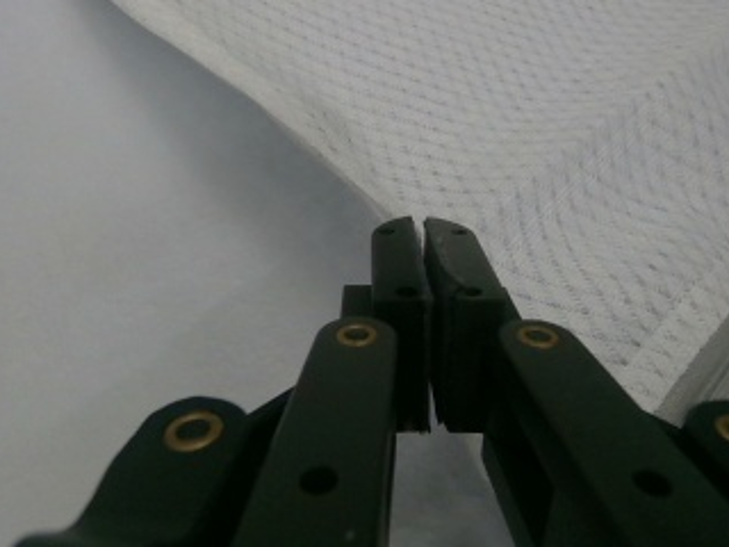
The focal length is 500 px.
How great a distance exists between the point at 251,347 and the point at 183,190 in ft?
0.177

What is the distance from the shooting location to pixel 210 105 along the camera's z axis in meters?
0.163

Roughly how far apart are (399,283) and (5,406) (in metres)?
0.103

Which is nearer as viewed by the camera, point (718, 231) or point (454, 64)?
point (718, 231)

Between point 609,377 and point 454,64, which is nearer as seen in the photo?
point 609,377

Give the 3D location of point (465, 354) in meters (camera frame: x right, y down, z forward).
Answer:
(0.017, 0.014, 0.083)

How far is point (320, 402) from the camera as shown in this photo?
0.204ft

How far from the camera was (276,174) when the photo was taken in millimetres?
151

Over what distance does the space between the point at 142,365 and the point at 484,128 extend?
0.124 m

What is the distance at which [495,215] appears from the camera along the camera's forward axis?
141mm

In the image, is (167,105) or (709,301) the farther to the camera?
(167,105)

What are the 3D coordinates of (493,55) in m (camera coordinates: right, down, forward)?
(0.047, -0.080, 0.179)

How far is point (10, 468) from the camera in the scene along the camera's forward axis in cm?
11.6

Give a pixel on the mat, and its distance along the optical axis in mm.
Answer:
(74, 229), 143 mm

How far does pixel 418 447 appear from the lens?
0.118 metres

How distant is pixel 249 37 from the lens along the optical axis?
170 millimetres

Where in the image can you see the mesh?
[607,137]

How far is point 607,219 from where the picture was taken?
5.60 inches

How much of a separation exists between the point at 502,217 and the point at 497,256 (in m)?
0.014
